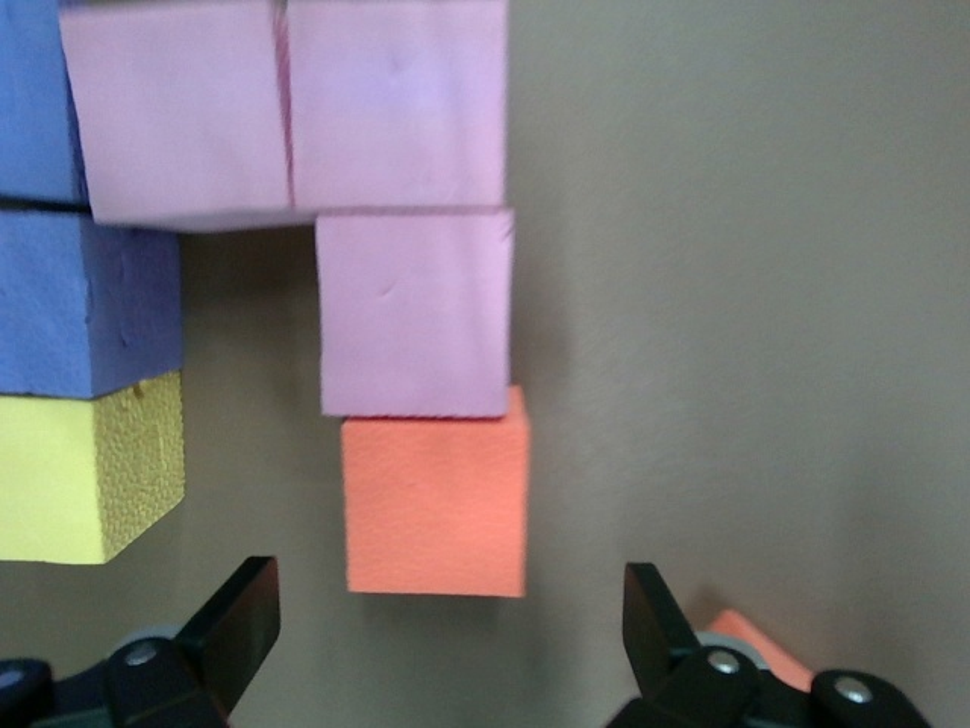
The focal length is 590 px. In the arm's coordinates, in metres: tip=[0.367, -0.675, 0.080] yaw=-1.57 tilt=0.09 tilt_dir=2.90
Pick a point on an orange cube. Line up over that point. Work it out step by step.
Orange cube: at (437, 489)
Spot straight below the gripper: (460, 546)
Gap right in the picture ≈ -0.007 m
Gap up in the picture ≈ 0.020 m
Picture right, in the arm's axes = (cos(yaw), sin(yaw)) = (cos(-1.57), sin(-1.57)) = (0.001, -1.000)
Picture up, in the arm's axes = (-sin(yaw), cos(yaw)) = (1.000, 0.001)
Move = gap right × picture right + gap up × picture up = -0.007 × (0.001, -1.000) + 0.020 × (1.000, 0.001) = (0.020, 0.007) m
New position = tip + move = (0.367, -0.675) + (0.020, 0.007) = (0.387, -0.668) m
Length of the move = √(0.020² + 0.007²) = 0.021 m
Lined up already (within 0.02 m)? 0.021 ≥ 0.02, so no
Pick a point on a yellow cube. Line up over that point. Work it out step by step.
Yellow cube: at (84, 463)
Spot straight below the gripper: (460, 546)
Gap right in the picture ≈ -0.124 m
Gap up in the picture ≈ 0.028 m
Picture right, in the arm's axes = (cos(yaw), sin(yaw)) = (cos(-1.57), sin(-1.57)) = (0.001, -1.000)
Picture up, in the arm's axes = (-sin(yaw), cos(yaw)) = (1.000, 0.001)
Move = gap right × picture right + gap up × picture up = -0.124 × (0.001, -1.000) + 0.028 × (1.000, 0.001) = (0.028, 0.124) m
New position = tip + move = (0.367, -0.675) + (0.028, 0.124) = (0.395, -0.551) m
Length of the move = √(0.028² + 0.124²) = 0.127 m
Lined up already (within 0.02 m)? 0.127 ≥ 0.02, so no
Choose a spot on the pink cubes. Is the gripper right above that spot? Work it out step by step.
Pink cubes: at (411, 304)
Spot straight below the gripper: (460, 546)
Gap right in the picture ≈ -0.013 m
Gap up in the picture ≈ 0.079 m
Picture right, in the arm's axes = (cos(yaw), sin(yaw)) = (cos(-1.57), sin(-1.57)) = (0.001, -1.000)
Picture up, in the arm's axes = (-sin(yaw), cos(yaw)) = (1.000, 0.001)
Move = gap right × picture right + gap up × picture up = -0.013 × (0.001, -1.000) + 0.079 × (1.000, 0.001) = (0.079, 0.013) m
New position = tip + move = (0.367, -0.675) + (0.079, 0.013) = (0.446, -0.662) m
Length of the move = √(0.079² + 0.013²) = 0.080 m
Lined up (within 0.02 m)? 0.080 ≥ 0.02, so no
